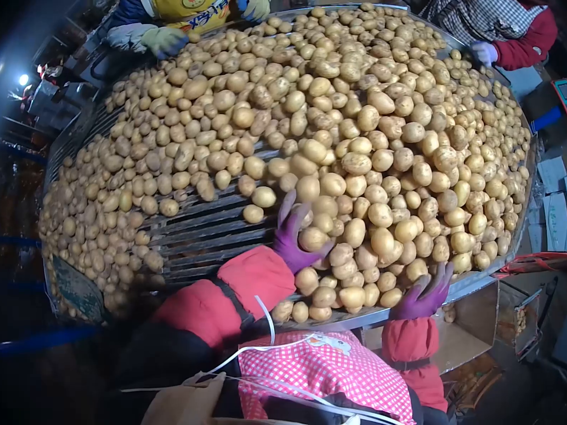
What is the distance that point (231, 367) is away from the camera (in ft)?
0.631

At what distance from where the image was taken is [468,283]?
14.11 inches

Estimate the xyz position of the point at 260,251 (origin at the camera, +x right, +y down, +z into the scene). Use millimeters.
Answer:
(-44, 73, 406)

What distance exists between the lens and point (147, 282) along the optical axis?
0.483m

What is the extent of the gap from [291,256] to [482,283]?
48.1 cm

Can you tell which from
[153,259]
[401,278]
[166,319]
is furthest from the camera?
[153,259]

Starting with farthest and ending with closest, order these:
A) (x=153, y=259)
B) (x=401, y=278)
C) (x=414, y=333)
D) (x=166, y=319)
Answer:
1. (x=153, y=259)
2. (x=401, y=278)
3. (x=414, y=333)
4. (x=166, y=319)

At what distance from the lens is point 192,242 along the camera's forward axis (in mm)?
527

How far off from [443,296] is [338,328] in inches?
9.08

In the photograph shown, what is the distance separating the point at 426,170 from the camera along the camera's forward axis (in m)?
0.331

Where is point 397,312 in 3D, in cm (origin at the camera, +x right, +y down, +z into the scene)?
(21.9, 19.5, 35.1)

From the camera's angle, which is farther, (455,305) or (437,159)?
(455,305)

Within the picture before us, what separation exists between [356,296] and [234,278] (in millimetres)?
222

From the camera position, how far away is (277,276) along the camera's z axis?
378 millimetres

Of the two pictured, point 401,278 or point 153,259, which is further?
point 153,259

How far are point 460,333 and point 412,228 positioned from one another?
51.1 cm

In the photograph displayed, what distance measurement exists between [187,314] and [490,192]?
0.669 meters

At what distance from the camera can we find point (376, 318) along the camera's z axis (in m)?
0.385

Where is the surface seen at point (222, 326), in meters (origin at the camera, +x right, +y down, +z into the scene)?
(-0.100, 0.180, 0.304)

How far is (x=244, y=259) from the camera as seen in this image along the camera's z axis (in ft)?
1.294

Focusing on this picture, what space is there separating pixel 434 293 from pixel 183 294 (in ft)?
1.438

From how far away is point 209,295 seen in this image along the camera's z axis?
1.030ft

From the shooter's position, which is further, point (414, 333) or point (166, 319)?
point (414, 333)
